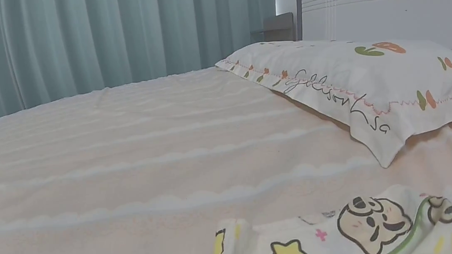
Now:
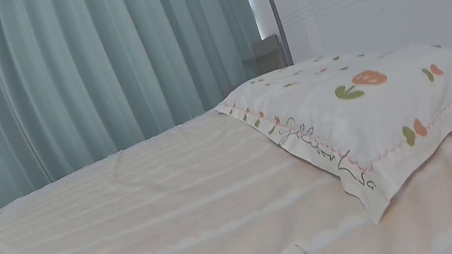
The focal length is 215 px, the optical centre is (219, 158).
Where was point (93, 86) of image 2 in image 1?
[94, 18]
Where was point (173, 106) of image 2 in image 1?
[170, 55]
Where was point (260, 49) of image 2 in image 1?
[272, 23]
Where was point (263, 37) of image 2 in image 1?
[278, 13]
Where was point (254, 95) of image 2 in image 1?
[262, 53]
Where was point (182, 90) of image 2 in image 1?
[183, 44]
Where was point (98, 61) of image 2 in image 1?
out of view
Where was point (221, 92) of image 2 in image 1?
[222, 53]
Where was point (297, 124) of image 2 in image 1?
[308, 75]
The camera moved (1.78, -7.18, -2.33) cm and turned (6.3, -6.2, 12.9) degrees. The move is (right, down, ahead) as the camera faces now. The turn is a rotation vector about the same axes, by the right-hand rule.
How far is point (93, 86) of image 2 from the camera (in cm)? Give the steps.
In image 1: (94, 18)
Lens distortion: too large to triangulate
Depth by eye ~ 112.6 cm
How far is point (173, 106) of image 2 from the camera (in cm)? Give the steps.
In image 1: (170, 55)
Lens distortion: too large to triangulate
Depth by eye ~ 126.6 cm
